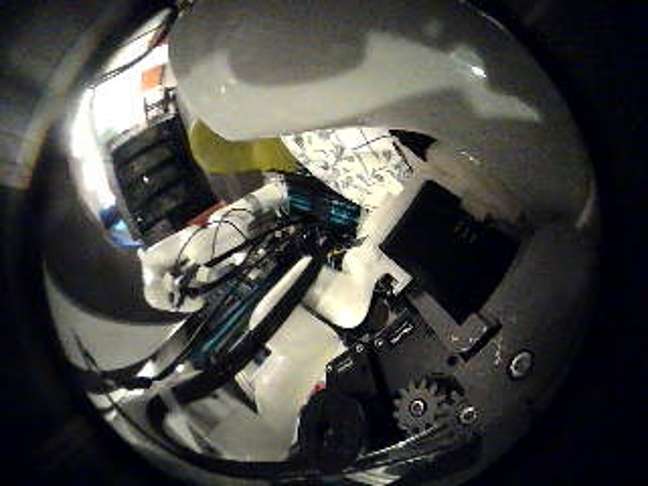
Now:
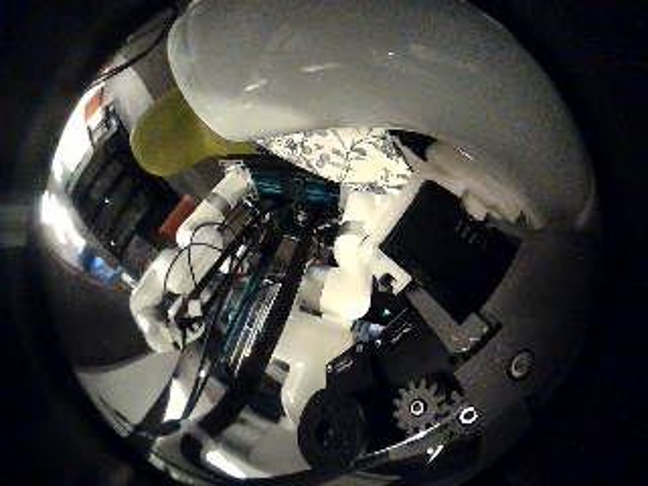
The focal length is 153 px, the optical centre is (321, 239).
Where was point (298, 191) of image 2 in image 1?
[324, 211]
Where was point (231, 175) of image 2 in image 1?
[270, 186]
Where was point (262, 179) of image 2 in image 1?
[295, 195]
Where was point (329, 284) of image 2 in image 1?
[331, 285]
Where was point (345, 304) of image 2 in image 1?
[344, 305]
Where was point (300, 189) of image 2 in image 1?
[326, 209]
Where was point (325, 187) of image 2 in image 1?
[347, 211]
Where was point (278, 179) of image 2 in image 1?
[309, 197]
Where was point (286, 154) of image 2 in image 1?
[320, 174]
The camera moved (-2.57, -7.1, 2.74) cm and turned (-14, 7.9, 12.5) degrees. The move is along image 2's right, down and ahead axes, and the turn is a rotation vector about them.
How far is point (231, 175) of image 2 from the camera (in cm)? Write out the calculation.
Match in image 1: (270, 186)
Lens distortion: too large to triangulate
Depth ≈ 48.5 cm
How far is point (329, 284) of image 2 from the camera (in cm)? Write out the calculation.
Match in image 1: (331, 285)
Lens distortion: small
Without the rotation = (331, 285) rotated by (14, -7.9, -12.5) degrees = (315, 246)
Shift in y = 246 - 284 = -38 px
Pixels from centre = 246 - 239 = 7 px
Depth = (focal length · move down - pixels from centre · move ahead) / shift = (153 · (-7.1) - 7 · 2.74) / (-38) = (-1086.3 - 19.18) / (-38) = -1105.48 / (-38) = 29.1 cm
